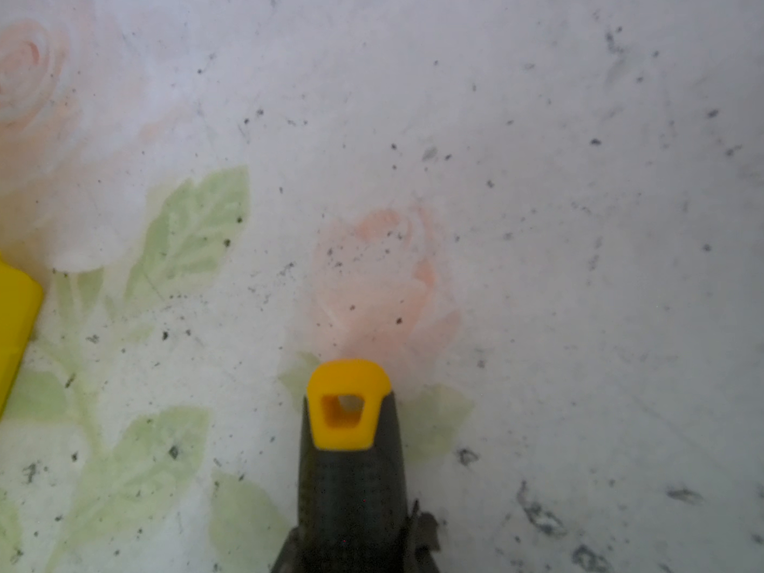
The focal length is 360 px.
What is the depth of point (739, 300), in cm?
8.9
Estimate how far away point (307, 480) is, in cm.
8.3
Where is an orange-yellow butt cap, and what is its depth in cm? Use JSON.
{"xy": [346, 389], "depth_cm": 8.7}
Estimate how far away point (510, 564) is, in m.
0.094
